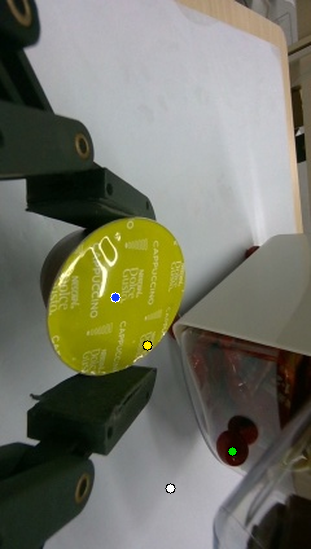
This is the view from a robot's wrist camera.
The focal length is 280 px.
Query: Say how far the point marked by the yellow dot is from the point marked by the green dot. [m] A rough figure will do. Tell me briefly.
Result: roughly 0.10 m
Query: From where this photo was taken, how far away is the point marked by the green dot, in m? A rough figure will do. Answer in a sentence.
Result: Its depth is about 0.15 m.
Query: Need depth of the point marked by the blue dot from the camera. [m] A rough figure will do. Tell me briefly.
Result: 0.08 m or so.
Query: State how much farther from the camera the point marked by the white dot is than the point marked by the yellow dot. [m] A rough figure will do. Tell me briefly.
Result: Roughly 0.11 m.
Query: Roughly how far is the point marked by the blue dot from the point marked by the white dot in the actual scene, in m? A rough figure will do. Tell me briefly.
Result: roughly 0.20 m
